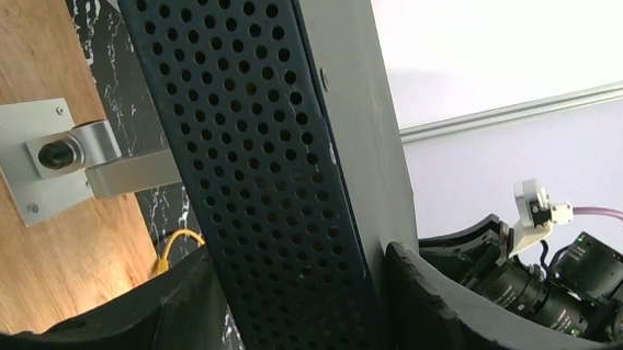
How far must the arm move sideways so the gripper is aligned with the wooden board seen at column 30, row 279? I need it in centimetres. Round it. Left 23 cm.
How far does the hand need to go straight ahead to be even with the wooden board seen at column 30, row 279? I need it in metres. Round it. 0.09 m.
